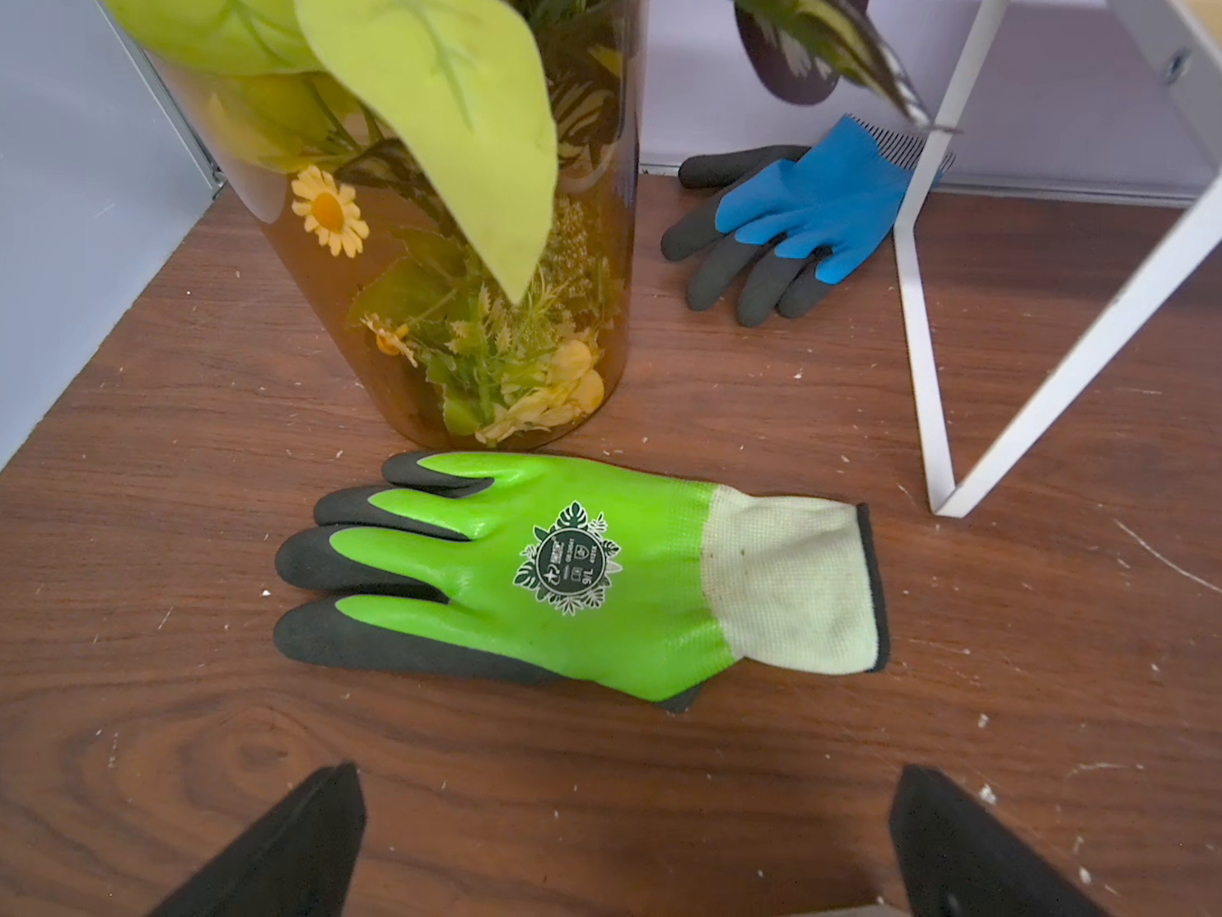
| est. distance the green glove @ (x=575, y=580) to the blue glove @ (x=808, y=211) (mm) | 247 |
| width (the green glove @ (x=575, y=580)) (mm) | 86 |
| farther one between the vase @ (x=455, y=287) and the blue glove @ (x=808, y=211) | blue glove |
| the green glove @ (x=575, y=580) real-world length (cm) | 23.8 |
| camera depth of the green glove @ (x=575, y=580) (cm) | 22.2 |
